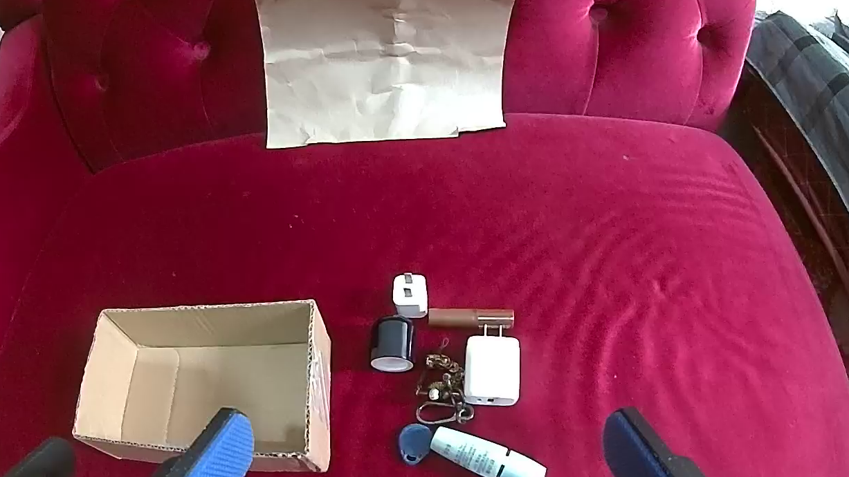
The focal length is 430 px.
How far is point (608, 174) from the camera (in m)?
0.460
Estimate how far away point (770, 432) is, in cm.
29.4
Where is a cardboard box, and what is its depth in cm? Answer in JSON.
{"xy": [160, 368], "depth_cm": 33.1}
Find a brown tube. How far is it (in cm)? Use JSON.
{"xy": [468, 319], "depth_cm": 35.3}
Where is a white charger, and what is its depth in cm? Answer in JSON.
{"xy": [491, 381], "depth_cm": 31.3}
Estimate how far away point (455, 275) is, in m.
0.389
